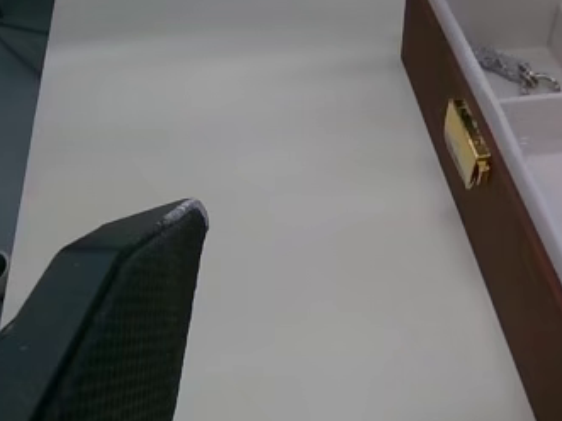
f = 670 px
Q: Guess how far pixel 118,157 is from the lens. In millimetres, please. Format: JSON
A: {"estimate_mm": 303}
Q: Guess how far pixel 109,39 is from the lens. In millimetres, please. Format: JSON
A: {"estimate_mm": 365}
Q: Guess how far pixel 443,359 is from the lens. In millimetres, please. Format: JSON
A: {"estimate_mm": 229}
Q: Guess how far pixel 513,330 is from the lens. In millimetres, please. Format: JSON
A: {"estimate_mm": 224}
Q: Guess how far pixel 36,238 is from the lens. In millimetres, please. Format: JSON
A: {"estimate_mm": 275}
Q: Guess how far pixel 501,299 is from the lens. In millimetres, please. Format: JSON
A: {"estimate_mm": 232}
